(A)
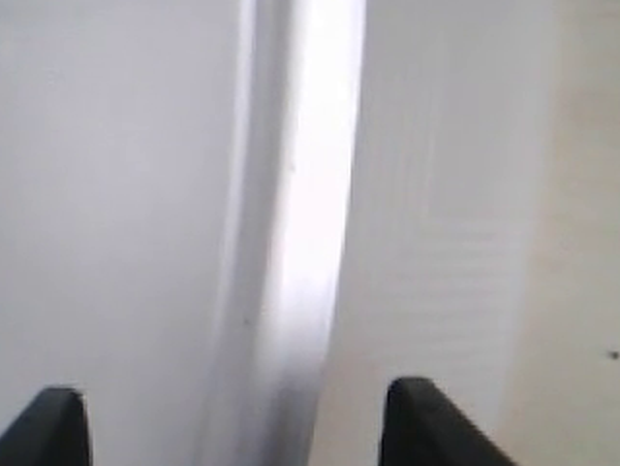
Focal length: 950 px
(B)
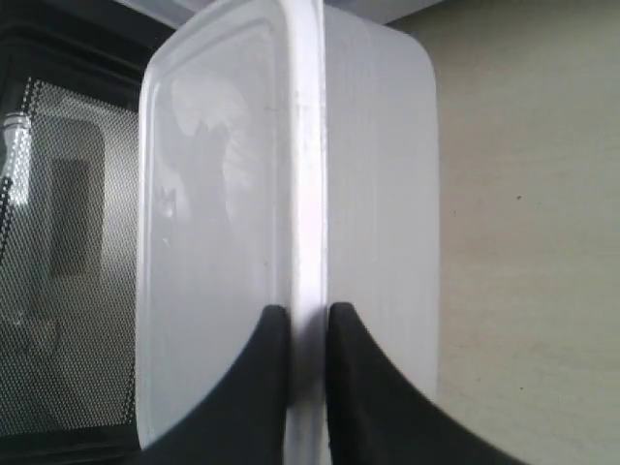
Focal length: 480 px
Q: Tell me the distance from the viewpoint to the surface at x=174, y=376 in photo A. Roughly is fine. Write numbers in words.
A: Fourteen centimetres.
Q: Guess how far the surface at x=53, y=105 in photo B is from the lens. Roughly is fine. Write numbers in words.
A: Thirty-one centimetres.
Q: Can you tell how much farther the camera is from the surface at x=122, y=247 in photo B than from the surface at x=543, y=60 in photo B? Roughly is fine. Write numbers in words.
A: Nine centimetres.
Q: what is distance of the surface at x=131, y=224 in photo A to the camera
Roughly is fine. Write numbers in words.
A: Fifteen centimetres.
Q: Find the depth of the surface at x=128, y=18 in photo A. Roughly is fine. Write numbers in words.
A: Fifteen centimetres.
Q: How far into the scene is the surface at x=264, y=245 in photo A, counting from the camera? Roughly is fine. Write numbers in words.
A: Twelve centimetres.
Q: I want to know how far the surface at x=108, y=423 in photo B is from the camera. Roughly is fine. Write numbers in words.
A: Thirty-four centimetres.
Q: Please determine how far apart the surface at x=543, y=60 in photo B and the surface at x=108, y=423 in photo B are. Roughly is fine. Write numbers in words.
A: Thirty-six centimetres.
